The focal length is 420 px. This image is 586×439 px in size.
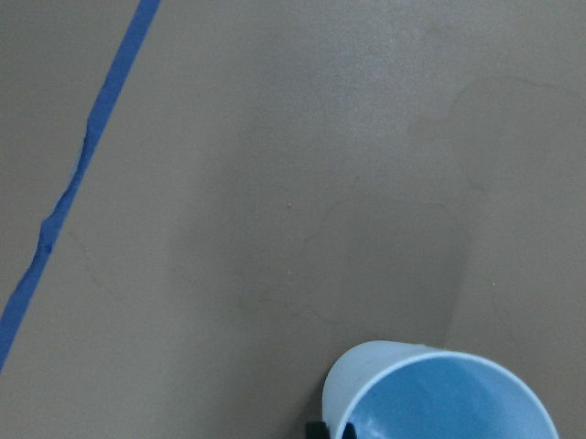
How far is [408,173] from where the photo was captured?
0.23 metres

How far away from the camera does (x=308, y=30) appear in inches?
9.24

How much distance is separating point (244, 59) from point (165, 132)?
58 mm

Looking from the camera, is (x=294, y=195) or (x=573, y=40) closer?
(x=294, y=195)

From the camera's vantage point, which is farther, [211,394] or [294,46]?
[294,46]

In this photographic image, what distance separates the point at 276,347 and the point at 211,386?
0.125ft

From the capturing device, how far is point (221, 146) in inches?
8.86

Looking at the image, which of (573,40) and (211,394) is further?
(573,40)

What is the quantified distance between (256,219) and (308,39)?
10.4 cm

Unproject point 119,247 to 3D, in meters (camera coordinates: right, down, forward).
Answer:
(-0.089, 0.015, 0.216)

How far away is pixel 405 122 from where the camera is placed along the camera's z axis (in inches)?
9.23

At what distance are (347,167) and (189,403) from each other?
14.7cm

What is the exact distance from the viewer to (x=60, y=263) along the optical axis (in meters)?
0.21

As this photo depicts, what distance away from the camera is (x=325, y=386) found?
211 mm

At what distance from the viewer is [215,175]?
0.733 feet

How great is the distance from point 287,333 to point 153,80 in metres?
0.15

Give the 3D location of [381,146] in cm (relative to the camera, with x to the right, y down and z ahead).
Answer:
(4.8, -3.9, 23.2)

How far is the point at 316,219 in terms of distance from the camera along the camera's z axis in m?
0.23

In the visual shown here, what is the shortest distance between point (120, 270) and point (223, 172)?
73 mm

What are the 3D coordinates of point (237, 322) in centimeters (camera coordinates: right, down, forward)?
(-2.9, 5.4, 21.7)

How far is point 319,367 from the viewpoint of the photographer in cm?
21.8
